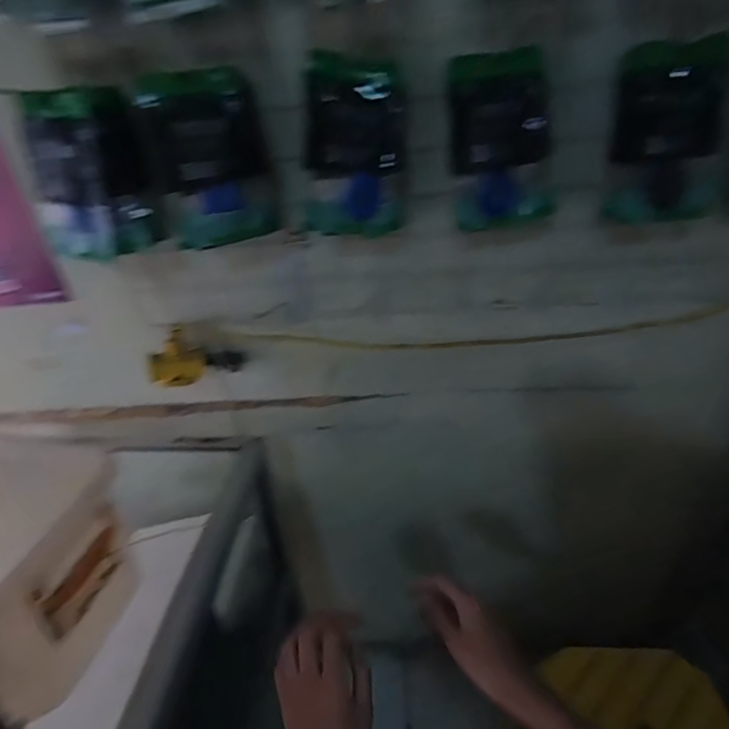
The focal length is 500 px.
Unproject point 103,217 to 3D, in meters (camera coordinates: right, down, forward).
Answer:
(-0.315, -0.177, 0.604)

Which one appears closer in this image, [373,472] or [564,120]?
[564,120]

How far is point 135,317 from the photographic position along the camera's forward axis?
76.3 cm

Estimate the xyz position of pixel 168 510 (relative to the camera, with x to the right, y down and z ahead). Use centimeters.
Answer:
(-39.3, 29.3, 100.5)

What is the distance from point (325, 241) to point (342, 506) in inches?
22.32

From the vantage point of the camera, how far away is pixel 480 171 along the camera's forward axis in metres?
0.59

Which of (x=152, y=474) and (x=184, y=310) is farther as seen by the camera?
(x=152, y=474)

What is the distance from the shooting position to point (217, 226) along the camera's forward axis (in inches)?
23.97

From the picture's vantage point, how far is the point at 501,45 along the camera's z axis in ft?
1.76

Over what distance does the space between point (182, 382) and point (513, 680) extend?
0.62 meters

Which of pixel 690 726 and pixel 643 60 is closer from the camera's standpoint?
pixel 643 60

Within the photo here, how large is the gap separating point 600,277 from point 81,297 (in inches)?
31.00

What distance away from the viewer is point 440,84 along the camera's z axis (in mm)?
566

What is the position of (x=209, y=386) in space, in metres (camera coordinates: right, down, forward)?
(-0.276, 0.040, 0.888)

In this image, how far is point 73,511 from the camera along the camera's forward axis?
0.47 m

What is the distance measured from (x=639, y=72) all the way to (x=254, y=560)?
2.736ft

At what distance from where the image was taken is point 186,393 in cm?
88.8

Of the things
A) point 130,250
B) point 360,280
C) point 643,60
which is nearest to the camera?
point 643,60

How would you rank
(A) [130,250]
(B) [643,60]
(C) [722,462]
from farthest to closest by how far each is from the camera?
(C) [722,462]
(A) [130,250]
(B) [643,60]

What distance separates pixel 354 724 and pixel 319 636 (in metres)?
0.07

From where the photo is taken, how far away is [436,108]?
583 millimetres

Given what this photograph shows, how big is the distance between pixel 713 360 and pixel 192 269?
0.86 m

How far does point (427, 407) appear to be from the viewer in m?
0.94
